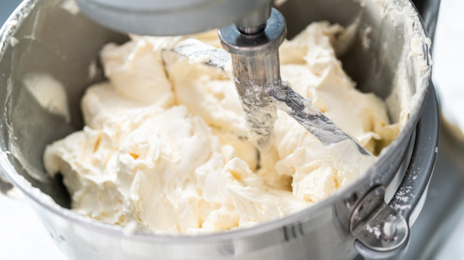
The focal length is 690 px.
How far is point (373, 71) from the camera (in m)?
0.413
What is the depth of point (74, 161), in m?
0.395
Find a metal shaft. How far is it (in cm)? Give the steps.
Pixel: (257, 72)
Opposite edges: (260, 149), (272, 8)
Size in the image = sqrt((272 - 260)^2 + (149 - 8)^2) = 142 px
True size ≈ 6.4 cm
Distance = focal length * true size / size in the image = 690 * 6.4 / 142 = 31.1 cm
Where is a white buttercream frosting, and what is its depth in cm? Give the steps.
Pixel: (206, 143)
Opposite edges: (44, 158), (396, 127)
Size in the image = sqrt((396 - 44)^2 + (158 - 127)^2) = 353 px
True size ≈ 19.8 cm
Distance = focal length * true size / size in the image = 690 * 19.8 / 353 = 38.7 cm
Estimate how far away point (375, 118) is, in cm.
38.7
